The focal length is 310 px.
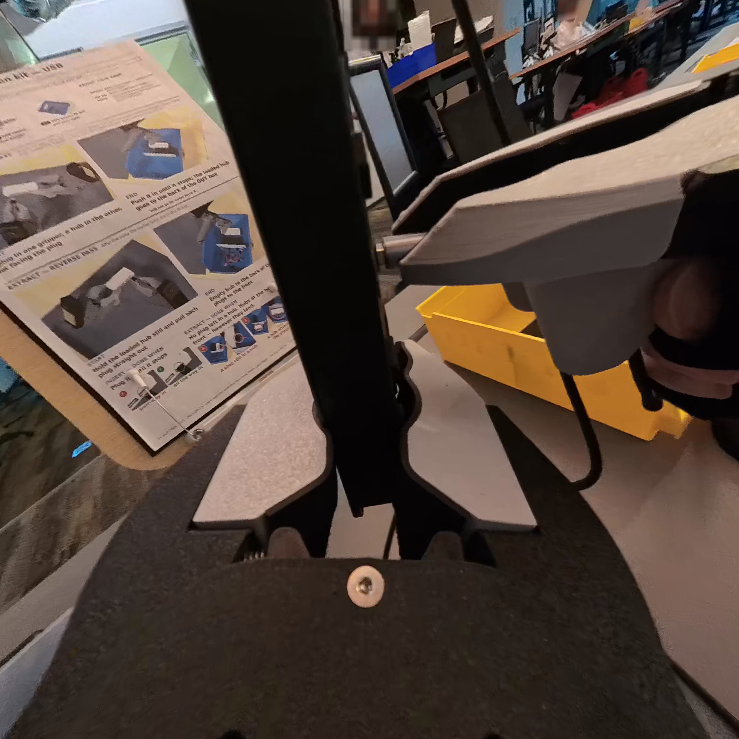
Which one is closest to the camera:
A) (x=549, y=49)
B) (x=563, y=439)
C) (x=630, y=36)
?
(x=563, y=439)

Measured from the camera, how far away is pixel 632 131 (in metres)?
0.08

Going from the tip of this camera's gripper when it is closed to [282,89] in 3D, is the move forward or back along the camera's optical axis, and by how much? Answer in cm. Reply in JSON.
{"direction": "back", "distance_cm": 9.5}

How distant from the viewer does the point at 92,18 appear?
252.1 centimetres

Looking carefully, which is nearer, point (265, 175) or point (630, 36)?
point (265, 175)

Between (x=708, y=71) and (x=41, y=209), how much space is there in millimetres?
473

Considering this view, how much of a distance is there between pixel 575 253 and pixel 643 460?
32.0cm

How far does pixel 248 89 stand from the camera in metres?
0.05

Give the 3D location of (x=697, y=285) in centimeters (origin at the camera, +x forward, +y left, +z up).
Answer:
(6.7, -7.1, 1.8)

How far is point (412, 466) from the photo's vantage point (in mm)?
74

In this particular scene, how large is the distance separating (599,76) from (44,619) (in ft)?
19.22

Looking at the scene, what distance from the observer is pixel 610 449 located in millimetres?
301

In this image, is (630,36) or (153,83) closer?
(153,83)

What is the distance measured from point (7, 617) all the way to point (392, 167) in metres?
1.16

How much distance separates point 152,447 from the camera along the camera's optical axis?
1.062ft

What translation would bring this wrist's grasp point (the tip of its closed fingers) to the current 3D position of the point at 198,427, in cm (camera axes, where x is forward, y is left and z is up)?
(18.9, 18.2, -7.1)

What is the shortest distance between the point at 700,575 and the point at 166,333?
0.50m

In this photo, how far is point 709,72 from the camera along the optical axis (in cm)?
9.1

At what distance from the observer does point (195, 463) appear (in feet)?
0.24

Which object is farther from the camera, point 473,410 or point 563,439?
point 563,439

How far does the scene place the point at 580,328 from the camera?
0.08 meters

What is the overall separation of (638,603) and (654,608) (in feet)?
0.83

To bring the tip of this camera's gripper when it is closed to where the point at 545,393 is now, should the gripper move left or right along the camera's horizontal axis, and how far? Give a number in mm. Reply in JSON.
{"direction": "right", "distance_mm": 204}

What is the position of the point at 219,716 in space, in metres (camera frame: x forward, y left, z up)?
(0.038, 0.018, -0.042)

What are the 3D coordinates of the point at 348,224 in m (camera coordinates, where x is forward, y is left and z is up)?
(0.060, 0.004, 0.028)

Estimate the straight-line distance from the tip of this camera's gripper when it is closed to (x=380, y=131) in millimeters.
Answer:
928

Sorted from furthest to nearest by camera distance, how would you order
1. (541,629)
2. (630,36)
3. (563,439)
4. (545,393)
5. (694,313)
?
(630,36) > (545,393) > (563,439) > (694,313) > (541,629)
